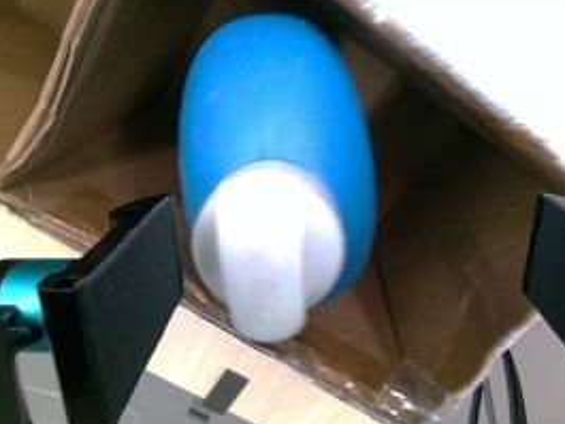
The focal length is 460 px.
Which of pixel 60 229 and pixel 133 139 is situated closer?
pixel 60 229

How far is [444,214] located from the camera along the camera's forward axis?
0.746 feet

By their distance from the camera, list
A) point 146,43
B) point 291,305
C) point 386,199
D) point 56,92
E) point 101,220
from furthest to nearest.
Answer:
point 386,199 → point 146,43 → point 101,220 → point 56,92 → point 291,305

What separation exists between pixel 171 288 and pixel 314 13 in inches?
8.54

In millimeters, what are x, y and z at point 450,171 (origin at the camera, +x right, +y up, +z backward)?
(94, 23, -251)

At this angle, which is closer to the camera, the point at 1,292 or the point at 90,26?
the point at 1,292

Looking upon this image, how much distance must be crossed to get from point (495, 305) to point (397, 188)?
6.25 inches

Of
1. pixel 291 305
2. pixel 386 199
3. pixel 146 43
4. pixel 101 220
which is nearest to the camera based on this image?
pixel 291 305

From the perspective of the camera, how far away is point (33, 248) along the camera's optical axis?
1.175ft

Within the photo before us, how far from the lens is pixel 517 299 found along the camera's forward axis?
0.144 meters

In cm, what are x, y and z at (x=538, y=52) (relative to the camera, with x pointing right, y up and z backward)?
(15.0, 9.4, -26.0)

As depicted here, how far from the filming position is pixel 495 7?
25.3 centimetres

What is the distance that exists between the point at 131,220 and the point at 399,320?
0.149 m

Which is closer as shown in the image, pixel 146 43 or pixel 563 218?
pixel 563 218

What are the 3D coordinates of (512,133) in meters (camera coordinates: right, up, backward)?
(0.060, 0.021, -0.116)

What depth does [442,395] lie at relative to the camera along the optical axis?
0.148m

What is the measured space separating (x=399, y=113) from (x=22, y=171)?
219mm

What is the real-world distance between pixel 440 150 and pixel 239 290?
8.80 inches

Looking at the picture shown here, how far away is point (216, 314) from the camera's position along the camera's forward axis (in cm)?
14.5

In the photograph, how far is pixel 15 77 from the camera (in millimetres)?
198

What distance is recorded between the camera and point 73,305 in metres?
0.069

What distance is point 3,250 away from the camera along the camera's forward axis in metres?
0.363

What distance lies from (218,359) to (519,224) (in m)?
0.293
